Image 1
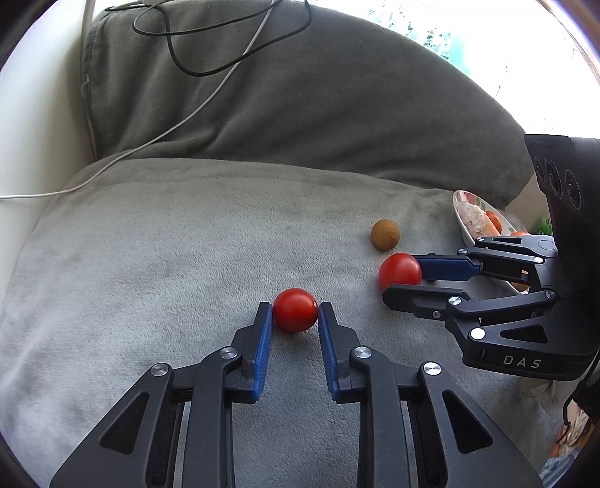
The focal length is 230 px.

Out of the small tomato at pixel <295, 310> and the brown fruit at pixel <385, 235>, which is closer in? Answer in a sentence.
Comparing the small tomato at pixel <295, 310> and the brown fruit at pixel <385, 235>, the smaller distance from the camera belongs to the small tomato.
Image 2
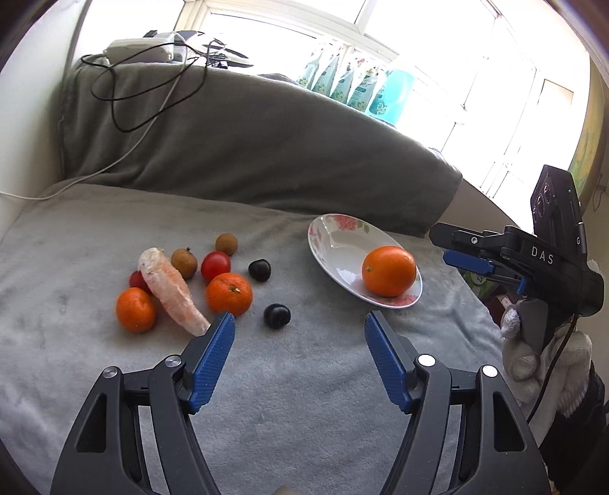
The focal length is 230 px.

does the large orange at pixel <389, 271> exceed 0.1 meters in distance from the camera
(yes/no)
yes
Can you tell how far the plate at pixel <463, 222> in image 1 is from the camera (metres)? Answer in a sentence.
Judging by eye, the plate at pixel <463, 222> in image 1 is 0.201 meters from the camera.
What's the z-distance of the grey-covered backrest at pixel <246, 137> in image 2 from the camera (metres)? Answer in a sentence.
Seen from the camera, the grey-covered backrest at pixel <246, 137> in image 2 lies at a depth of 0.314 meters.
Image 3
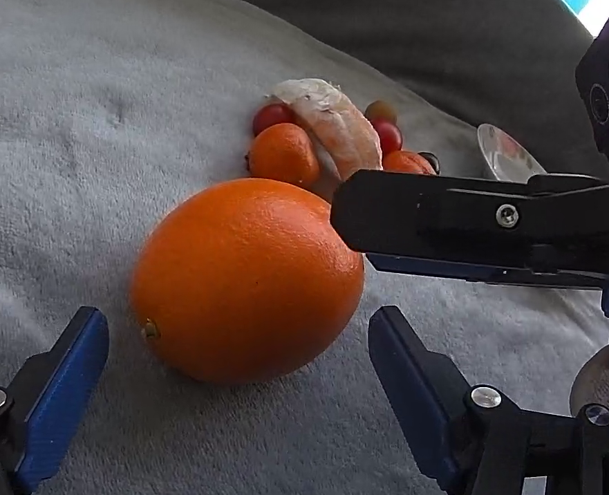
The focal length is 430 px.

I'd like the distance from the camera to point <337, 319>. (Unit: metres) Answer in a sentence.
Measured from the camera, point <337, 319> is 0.126 meters away.
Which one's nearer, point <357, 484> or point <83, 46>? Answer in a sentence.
Between point <357, 484> and point <83, 46>, the one that comes first in depth is point <357, 484>.
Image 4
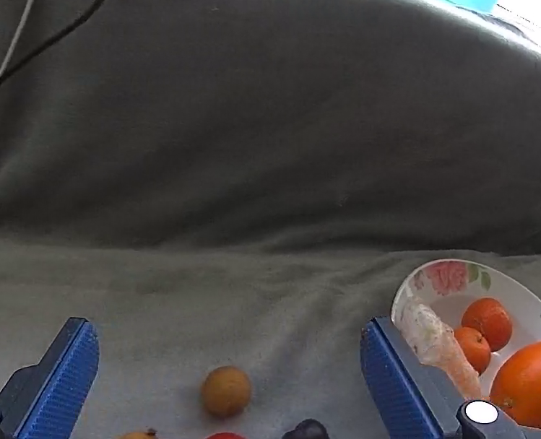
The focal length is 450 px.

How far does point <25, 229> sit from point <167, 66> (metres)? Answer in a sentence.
The direct distance between point <167, 66> and point <25, 229> works out to 0.157 meters.
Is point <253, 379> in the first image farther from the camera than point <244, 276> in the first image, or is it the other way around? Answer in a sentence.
Of the two, point <253, 379> in the first image and point <244, 276> in the first image, the farther is point <244, 276> in the first image.
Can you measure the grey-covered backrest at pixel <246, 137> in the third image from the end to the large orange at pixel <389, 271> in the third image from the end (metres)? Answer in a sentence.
Measured point to point, the grey-covered backrest at pixel <246, 137> in the third image from the end and the large orange at pixel <389, 271> in the third image from the end are 0.271 meters apart.
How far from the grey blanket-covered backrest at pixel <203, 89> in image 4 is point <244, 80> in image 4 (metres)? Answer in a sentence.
The vector from point <244, 80> in image 4 to the grey blanket-covered backrest at pixel <203, 89> in image 4 has a length of 0.026 meters.
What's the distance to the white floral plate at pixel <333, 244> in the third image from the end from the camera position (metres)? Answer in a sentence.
The white floral plate at pixel <333, 244> in the third image from the end appears at a camera distance of 0.337 meters.
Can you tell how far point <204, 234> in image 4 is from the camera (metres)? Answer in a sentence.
From where the picture was taken, point <204, 234> in image 4 is about 0.332 meters away.
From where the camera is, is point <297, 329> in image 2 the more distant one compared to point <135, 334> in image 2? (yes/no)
yes
